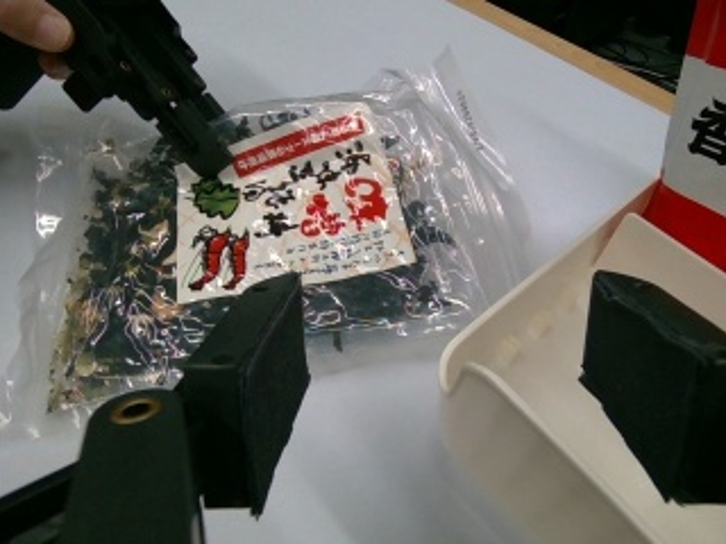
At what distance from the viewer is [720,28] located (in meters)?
0.200

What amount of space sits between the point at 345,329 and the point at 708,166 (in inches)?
7.52

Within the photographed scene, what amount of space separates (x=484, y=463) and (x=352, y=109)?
24.1 centimetres

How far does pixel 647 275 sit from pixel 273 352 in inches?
8.87

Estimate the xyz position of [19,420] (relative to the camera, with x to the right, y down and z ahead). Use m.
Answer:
(-0.152, 0.066, 0.230)

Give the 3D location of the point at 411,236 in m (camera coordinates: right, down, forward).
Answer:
(0.028, -0.020, 0.281)

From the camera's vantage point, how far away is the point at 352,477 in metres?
0.215

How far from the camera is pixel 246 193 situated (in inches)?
11.28

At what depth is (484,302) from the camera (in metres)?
0.271

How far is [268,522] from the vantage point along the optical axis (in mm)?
205

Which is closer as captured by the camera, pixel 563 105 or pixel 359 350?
pixel 359 350

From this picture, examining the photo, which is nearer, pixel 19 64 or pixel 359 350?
pixel 359 350

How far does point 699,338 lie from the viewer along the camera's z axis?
71 millimetres

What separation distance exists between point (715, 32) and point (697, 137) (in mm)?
45

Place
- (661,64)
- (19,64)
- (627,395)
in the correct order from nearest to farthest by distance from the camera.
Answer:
(627,395) → (19,64) → (661,64)

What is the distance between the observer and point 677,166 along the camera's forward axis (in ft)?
0.762

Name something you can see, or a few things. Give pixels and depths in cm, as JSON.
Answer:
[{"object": "bag", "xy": [298, 216], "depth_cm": 28.0}]

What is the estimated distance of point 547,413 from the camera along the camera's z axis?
0.229m
